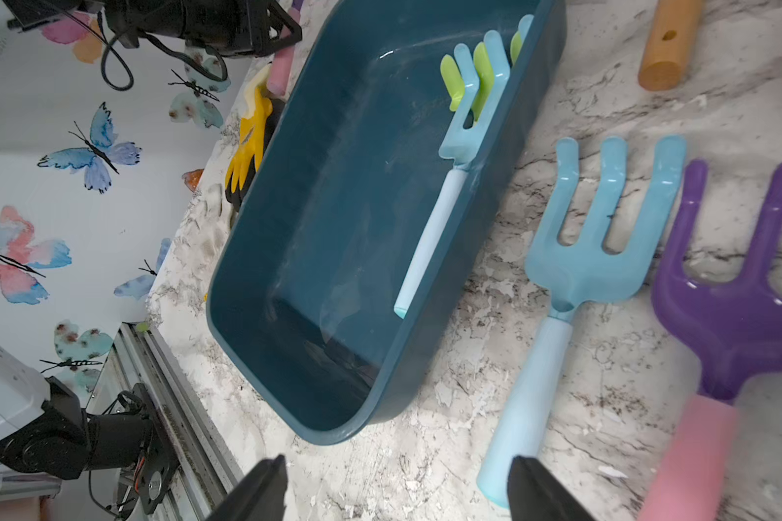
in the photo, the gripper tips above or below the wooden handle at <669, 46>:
below
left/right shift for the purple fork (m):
right 0.163
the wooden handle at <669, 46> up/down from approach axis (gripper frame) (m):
up 0.120
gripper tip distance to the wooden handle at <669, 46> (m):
0.254
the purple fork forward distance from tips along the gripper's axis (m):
0.066
